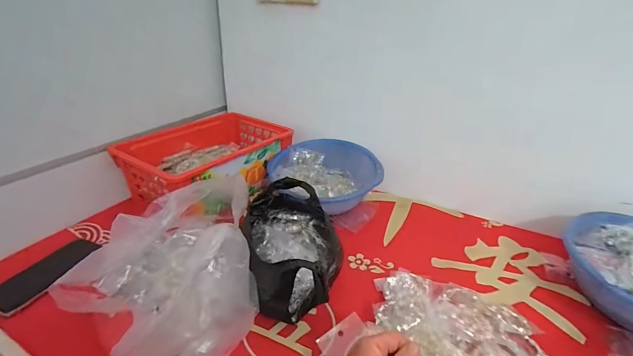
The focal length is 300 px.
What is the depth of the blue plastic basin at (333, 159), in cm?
74.9
